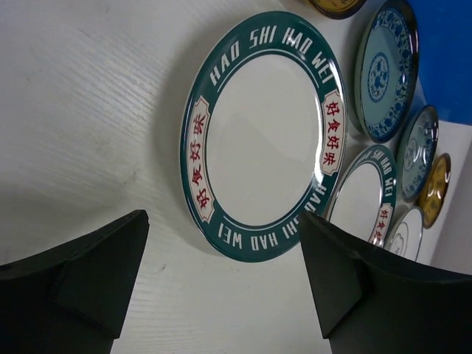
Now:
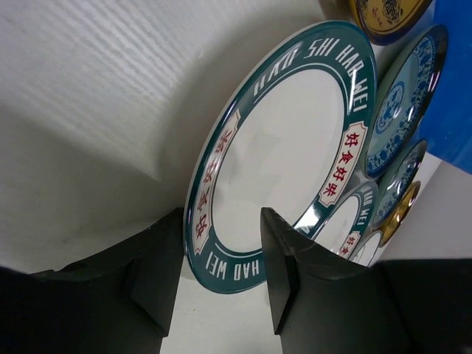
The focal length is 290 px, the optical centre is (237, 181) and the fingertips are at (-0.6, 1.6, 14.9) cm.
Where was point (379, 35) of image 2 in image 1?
[338, 13]
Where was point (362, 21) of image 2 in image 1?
[316, 5]
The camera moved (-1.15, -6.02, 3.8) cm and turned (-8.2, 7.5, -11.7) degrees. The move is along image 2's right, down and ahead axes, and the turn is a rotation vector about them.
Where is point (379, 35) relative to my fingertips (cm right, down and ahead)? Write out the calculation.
In image 1: (338, 13)
Lens distortion: small
Without the rotation = (338, 13) rotated by (8.2, -7.5, 11.7) degrees = (342, -16)
Disparity in y = -16 − 35 = -51 px
Pixels from centre = -16 − 181 = -197 px
Depth = (focal length × move down − pixels from centre × move ahead) ÷ disparity = (290 × (-6.02) − (-197) × 3.8) ÷ (-51) = (-1745.8 − (-748.6)) ÷ (-51) = -997.2 ÷ (-51) = 19.6 cm
Right of the camera ≈ 9.7 cm
Down from the camera ≈ -10.0 cm
Offset = (right, down, depth) − fingertips = (9.7, -10.0, 19.6) − (-0.6, 1.6, 14.9) = (10.3, -11.6, 4.7) cm
Is that point where the fingertips would close? no
